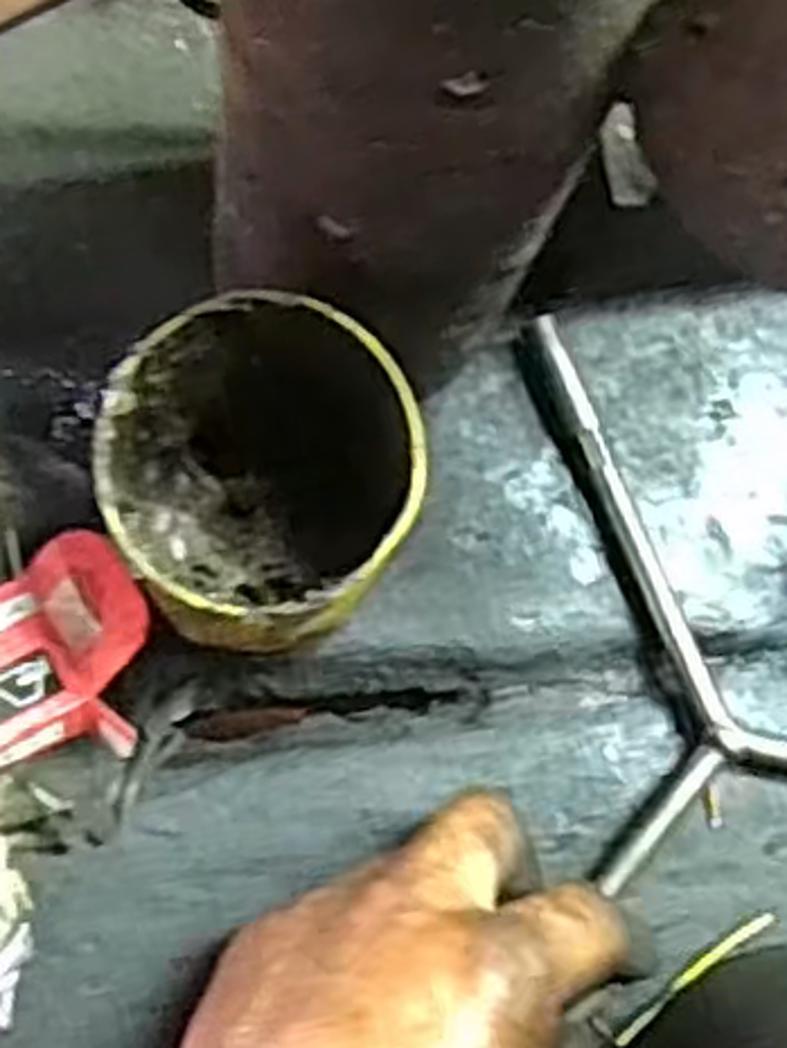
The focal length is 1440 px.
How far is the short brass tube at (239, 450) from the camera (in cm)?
38.2
